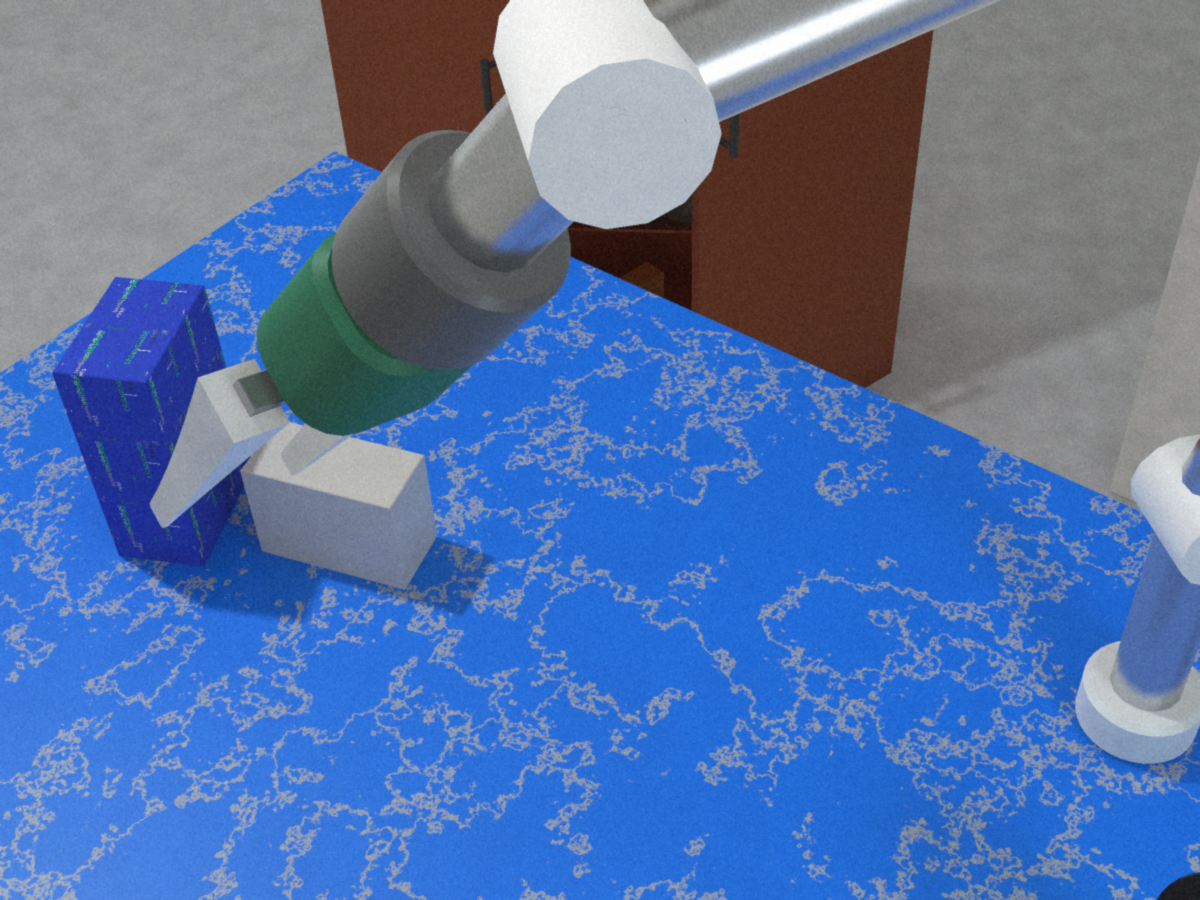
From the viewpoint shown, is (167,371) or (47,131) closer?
(167,371)

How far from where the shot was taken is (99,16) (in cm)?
347.3

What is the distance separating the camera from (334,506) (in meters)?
1.028

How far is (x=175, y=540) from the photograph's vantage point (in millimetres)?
1070

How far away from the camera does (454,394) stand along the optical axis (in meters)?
1.202

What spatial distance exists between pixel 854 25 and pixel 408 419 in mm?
763

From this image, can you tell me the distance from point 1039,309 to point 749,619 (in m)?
1.768

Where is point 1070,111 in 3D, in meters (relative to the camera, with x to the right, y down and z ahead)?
(0.908, -0.653, 3.071)

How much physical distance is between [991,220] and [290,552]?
6.650 feet

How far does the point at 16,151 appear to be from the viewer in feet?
10.174

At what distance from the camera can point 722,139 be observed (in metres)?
1.965

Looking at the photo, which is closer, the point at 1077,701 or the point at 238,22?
the point at 1077,701

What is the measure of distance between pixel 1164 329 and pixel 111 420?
1545 mm

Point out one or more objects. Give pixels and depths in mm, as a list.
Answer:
- box [344, 508]: 1026 mm

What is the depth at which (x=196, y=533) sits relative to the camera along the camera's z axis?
1065 mm

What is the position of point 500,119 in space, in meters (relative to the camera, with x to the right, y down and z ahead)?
(-0.029, -0.097, 0.466)

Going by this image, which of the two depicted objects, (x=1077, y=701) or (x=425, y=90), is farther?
(x=425, y=90)

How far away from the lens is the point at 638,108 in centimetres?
43.1
